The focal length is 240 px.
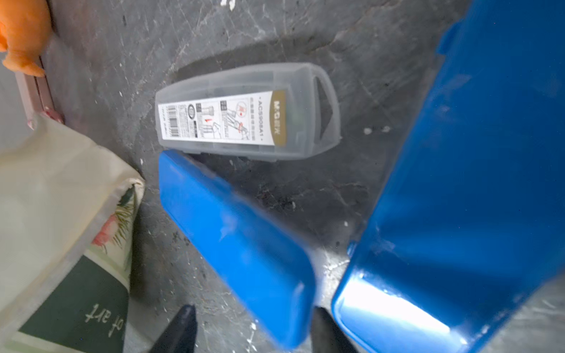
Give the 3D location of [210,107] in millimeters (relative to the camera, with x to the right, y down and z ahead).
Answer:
(-45, -39, 142)

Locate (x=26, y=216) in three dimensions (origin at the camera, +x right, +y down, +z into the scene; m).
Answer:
(-0.210, 0.031, 0.175)

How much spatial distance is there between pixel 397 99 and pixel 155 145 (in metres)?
0.203

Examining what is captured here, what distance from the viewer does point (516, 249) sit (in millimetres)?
84

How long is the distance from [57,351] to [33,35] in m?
0.356

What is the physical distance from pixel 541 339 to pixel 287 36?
15.4 cm

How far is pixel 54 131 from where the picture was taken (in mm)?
225

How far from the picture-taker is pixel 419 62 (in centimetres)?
9.9

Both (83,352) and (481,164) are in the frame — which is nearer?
(481,164)

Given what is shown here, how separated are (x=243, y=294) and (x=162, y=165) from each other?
0.113 m

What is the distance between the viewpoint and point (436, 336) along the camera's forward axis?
10.1 cm

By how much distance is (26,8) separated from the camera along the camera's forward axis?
0.911ft

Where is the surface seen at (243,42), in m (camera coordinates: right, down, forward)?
(-0.024, -0.073, 0.141)

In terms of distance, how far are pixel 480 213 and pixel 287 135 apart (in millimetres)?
77

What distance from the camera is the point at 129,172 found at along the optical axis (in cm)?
24.3

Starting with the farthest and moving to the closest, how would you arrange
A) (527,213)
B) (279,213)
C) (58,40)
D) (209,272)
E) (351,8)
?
(58,40) > (209,272) > (279,213) > (351,8) > (527,213)

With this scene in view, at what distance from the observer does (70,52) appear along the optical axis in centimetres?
29.4

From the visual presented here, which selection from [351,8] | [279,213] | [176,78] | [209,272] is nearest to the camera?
[351,8]

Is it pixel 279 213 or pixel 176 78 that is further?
pixel 176 78

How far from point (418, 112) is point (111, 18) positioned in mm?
276

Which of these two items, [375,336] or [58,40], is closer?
[375,336]

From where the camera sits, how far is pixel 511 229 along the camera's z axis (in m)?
0.084

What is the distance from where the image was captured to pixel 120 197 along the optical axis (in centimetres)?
23.0
